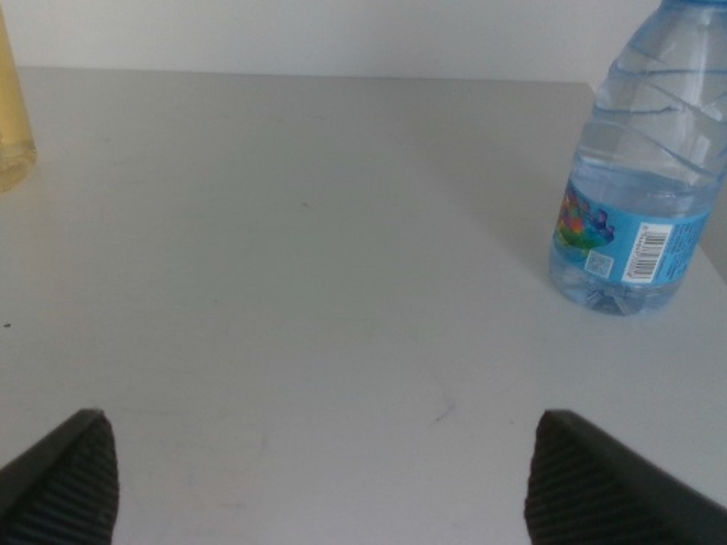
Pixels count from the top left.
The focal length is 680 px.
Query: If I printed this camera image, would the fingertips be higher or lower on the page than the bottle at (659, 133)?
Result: lower
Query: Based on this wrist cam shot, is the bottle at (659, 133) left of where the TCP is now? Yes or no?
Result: no
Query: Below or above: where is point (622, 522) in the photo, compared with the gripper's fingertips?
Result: below
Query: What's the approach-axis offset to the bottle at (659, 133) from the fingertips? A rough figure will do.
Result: about 194 millimeters
